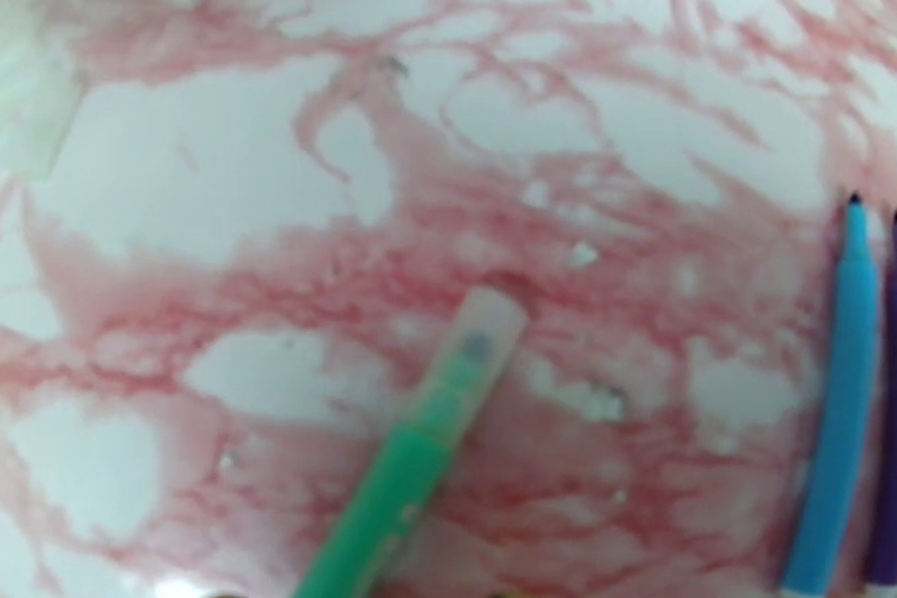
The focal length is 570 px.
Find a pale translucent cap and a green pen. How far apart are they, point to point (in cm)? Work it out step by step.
Pale translucent cap: at (478, 346), depth: about 13.2 cm
Green pen: at (384, 529), depth: about 12.4 cm
Difference across the image: about 4.7 cm
Depth difference = 13.2 - 12.4 = 0.8 cm
Straight-line distance = sqrt(difference across the image^2 + depth difference^2) = sqrt(4.7^2 + 0.8^2) = 4.8 cm
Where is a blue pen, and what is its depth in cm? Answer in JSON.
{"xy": [835, 407], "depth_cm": 11.1}
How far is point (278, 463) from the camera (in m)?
0.137
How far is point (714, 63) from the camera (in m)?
0.133
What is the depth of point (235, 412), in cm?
14.0
